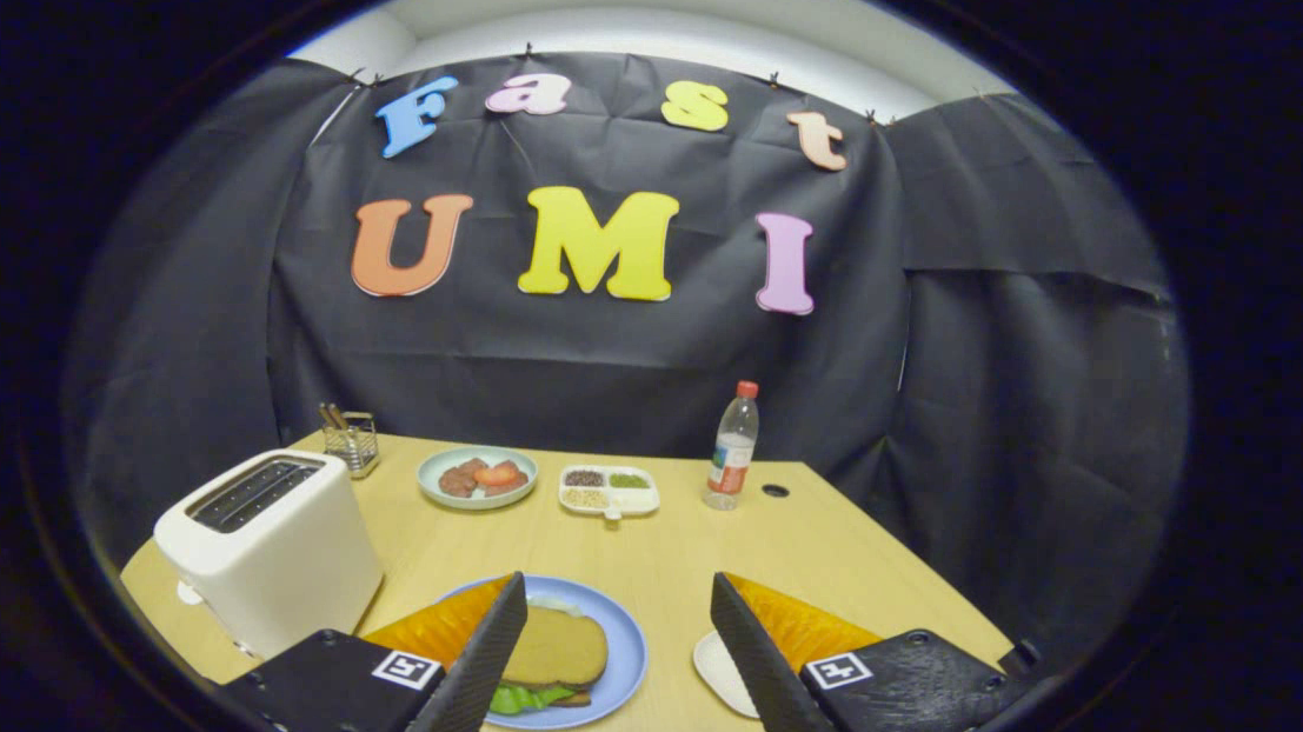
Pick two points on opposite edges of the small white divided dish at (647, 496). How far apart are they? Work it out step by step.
Real size ≈ 16.3 cm
Edge pixels: (558, 491), (658, 495)
Size in the image = √((658 − 558)² + (495 − 491)²) = 100 px
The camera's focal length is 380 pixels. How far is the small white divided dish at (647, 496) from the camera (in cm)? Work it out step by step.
Distance from the camera = focal length × real size ÷ size in the image = 380 × 16.3 ÷ 100 = 61.9 cm
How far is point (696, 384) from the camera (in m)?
0.93
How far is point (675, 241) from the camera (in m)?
0.83
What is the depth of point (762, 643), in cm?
8.5
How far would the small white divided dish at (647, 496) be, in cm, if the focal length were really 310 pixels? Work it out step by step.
Distance from the camera = focal length × real size ÷ size in the image = 310 × 16.3 ÷ 100 = 50.5 cm
